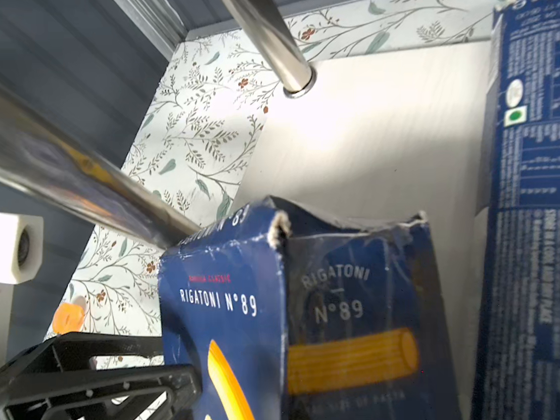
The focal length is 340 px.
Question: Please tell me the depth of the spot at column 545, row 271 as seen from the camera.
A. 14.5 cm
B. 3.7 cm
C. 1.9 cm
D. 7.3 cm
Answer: A.

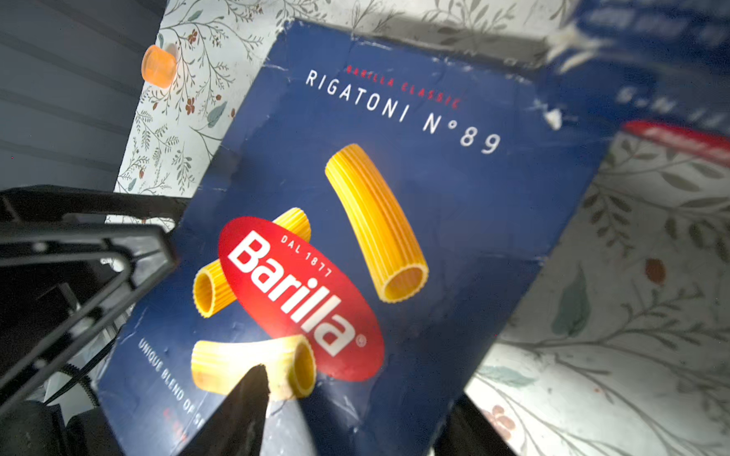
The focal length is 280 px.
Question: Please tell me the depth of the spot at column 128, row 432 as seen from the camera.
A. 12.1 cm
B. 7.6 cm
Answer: A.

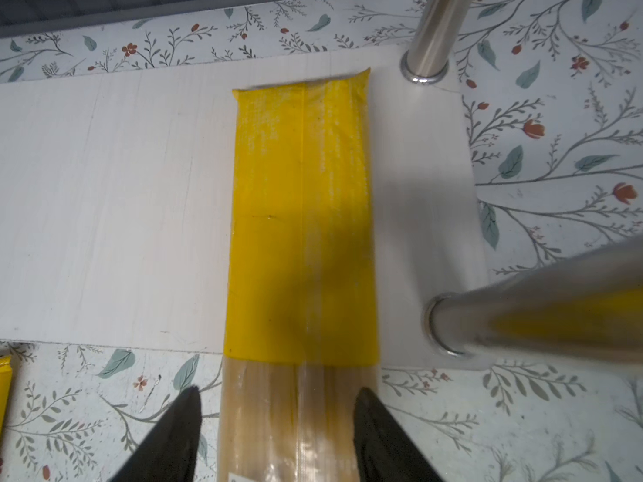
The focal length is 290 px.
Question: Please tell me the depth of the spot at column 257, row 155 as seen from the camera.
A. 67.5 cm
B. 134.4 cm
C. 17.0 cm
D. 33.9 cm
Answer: C.

